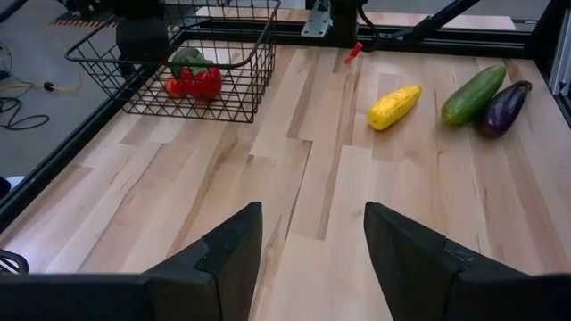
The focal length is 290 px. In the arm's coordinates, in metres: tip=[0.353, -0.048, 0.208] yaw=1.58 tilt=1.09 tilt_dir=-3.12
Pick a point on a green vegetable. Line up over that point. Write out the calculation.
Green vegetable: at (467, 102)
Going straight down, the gripper lands: below the picture
Gap right in the picture ≈ 0.244 m
Gap up in the picture ≈ 0.287 m
Picture right, in the arm's axes = (cos(yaw), sin(yaw)) = (cos(1.58), sin(1.58)) = (-0.009, 1.000)
Picture up, in the arm's axes = (-sin(yaw), cos(yaw)) = (-1.000, -0.009)
Move = gap right * picture right + gap up * picture up = 0.244 * (-0.009, 1.000) + 0.287 * (-1.000, -0.009) = (-0.289, 0.241) m
Target = tip + move = (0.353, -0.048) + (-0.289, 0.241) = (0.064, 0.193) m
Length of the move = sqrt((-0.289)^2 + 0.241^2) = 0.376 m
Already lined up (within 0.02 m)? 0.376 >= 0.02, so no
